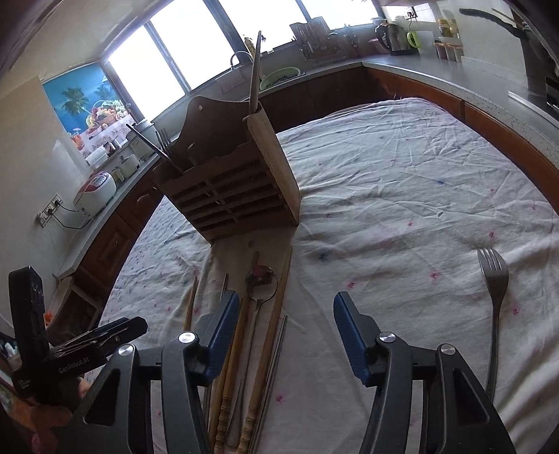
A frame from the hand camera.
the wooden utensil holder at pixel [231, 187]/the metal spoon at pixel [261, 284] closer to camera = The metal spoon.
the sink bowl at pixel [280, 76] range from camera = 133cm.
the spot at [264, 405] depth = 13cm.
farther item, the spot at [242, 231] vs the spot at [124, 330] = The spot at [242, 231].
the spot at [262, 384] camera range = 15cm.
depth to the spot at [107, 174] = 106cm.
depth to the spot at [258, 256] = 26cm.
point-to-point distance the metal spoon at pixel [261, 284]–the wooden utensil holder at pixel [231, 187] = 11cm.
